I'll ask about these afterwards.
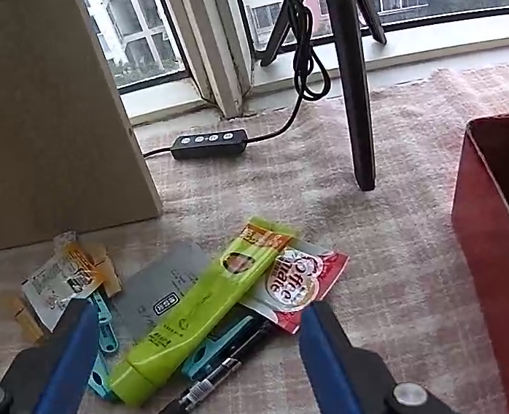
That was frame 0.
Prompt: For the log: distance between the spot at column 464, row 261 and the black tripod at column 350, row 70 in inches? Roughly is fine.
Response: 6 inches

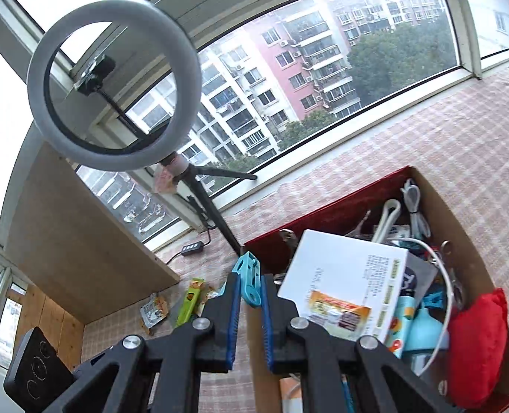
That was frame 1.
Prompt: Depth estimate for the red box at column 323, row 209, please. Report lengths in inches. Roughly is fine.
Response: 10 inches

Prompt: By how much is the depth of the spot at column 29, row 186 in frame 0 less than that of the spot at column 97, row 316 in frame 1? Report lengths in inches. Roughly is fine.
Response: 8 inches

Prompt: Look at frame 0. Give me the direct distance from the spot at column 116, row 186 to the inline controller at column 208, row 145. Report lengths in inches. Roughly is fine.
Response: 4 inches

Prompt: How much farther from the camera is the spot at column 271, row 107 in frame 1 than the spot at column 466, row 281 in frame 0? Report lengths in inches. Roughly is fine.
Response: 6 inches

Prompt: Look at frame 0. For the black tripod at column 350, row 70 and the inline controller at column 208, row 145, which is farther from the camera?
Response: the inline controller

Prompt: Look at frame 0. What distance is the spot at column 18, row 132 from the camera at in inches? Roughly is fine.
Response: 12 inches

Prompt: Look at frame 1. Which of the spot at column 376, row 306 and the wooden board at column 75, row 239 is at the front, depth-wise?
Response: the spot at column 376, row 306

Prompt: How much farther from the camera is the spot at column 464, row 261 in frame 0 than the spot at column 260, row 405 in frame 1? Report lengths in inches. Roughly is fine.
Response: 5 inches

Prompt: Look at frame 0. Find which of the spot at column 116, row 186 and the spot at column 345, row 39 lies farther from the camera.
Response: the spot at column 116, row 186

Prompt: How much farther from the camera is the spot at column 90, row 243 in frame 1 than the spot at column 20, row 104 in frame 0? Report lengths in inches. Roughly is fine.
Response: 4 inches

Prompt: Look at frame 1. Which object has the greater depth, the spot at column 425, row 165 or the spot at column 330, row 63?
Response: the spot at column 330, row 63

